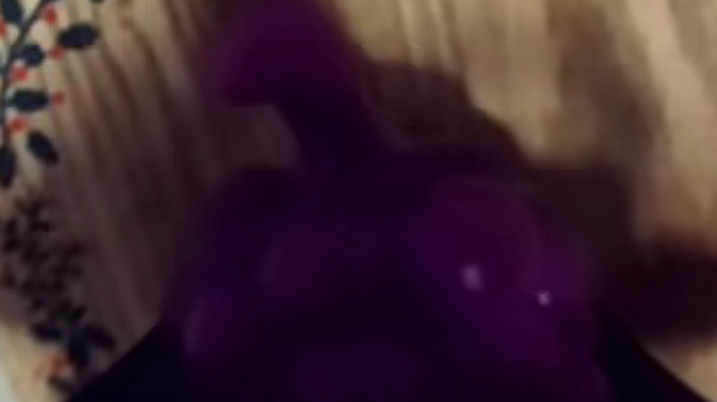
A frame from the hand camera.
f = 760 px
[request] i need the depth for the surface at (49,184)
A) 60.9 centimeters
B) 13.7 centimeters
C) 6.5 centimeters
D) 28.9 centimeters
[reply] B
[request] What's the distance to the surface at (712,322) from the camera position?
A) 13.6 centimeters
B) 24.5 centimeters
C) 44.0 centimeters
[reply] A
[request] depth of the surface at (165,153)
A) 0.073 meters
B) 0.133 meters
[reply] B
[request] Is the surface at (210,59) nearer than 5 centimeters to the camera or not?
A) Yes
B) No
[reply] B
